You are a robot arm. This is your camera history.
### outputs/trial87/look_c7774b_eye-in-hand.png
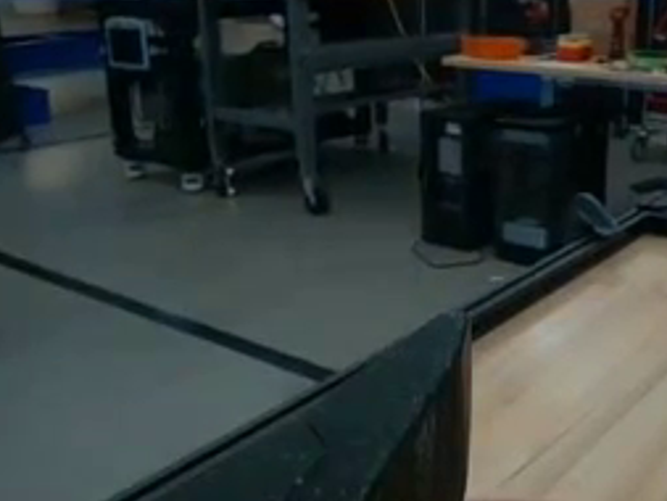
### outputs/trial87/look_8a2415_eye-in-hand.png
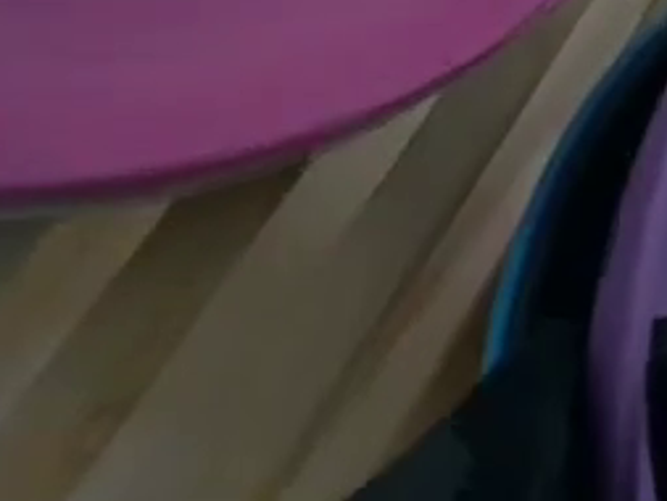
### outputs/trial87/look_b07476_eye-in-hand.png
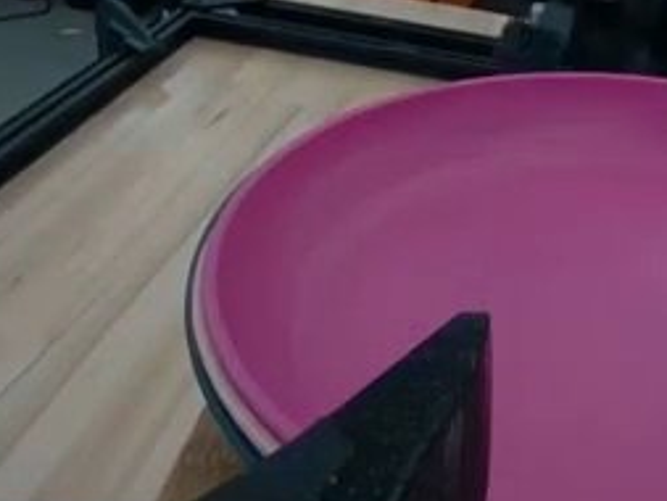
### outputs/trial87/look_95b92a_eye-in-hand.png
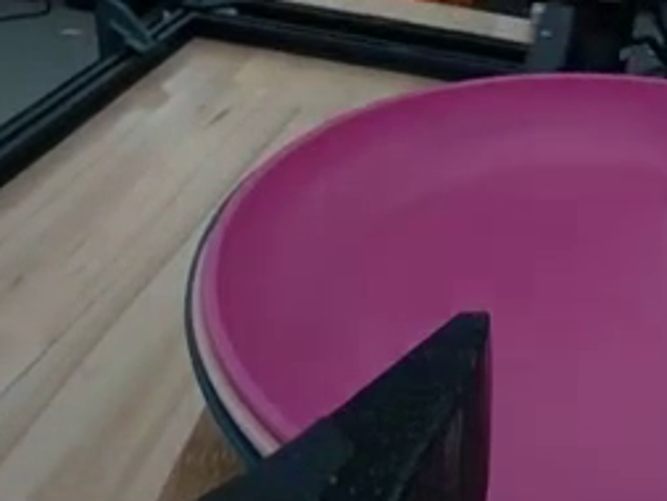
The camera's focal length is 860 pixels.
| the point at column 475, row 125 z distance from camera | 0.9 ft |
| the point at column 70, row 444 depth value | 1.4 ft |
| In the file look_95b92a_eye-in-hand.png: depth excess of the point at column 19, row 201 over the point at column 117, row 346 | 0.4 ft |
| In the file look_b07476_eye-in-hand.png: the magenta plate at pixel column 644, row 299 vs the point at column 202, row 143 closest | the magenta plate at pixel column 644, row 299 |
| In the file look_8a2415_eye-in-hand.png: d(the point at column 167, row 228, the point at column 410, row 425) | 0.2 ft |
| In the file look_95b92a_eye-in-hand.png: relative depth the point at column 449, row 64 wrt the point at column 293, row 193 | 1.8 ft |
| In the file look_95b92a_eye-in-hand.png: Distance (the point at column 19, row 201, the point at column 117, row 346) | 0.5 ft |
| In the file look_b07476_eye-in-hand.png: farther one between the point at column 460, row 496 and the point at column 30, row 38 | the point at column 30, row 38 |
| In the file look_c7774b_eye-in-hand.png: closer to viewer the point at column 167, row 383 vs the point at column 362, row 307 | the point at column 167, row 383 |
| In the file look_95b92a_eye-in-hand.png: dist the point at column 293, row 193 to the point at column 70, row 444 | 0.8 ft |
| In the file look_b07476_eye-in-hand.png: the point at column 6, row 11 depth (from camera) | 10.8 ft |
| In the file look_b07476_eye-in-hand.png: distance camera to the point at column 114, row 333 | 1.6 ft |
